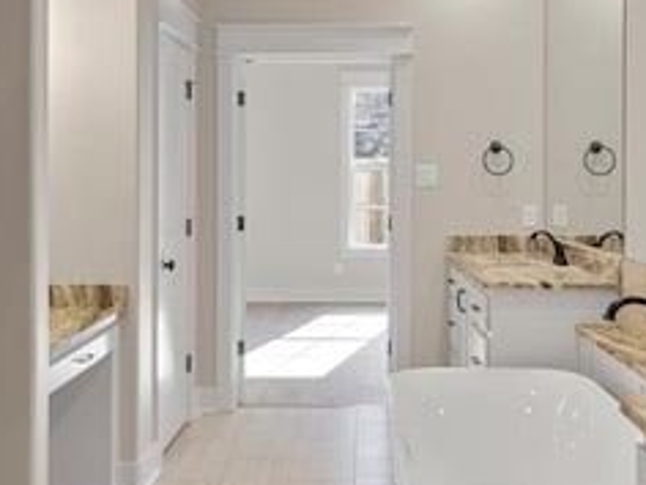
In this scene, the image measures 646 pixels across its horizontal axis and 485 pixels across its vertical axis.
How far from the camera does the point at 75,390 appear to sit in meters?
3.54

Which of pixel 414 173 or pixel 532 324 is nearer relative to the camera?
pixel 532 324

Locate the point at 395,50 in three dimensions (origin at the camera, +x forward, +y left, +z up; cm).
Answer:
(476, -41, 109)

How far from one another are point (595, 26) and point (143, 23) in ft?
7.43

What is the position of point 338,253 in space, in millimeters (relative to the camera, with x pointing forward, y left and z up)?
(9038, -164, -99)

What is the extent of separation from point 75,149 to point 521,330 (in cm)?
199

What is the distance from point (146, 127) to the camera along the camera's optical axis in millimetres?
3672

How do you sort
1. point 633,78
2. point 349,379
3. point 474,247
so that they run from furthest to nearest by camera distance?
1. point 349,379
2. point 474,247
3. point 633,78

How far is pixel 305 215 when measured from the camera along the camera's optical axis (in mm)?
9033

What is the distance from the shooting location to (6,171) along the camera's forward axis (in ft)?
8.04

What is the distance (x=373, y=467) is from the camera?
402 cm

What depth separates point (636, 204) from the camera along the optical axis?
320 cm

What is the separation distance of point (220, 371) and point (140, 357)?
4.04 feet

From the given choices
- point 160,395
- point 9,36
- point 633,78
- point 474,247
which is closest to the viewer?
point 9,36

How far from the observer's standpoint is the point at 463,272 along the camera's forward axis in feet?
14.0

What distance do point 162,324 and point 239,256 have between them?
0.99 m

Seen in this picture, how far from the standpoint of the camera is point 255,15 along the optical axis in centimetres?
476

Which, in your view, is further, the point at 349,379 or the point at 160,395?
the point at 349,379

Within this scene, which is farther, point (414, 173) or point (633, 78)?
point (414, 173)

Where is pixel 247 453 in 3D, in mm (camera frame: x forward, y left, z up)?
(4214, 363, -1014)

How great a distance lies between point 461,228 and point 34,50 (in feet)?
9.55

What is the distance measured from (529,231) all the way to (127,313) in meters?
2.30

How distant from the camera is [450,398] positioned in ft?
10.7
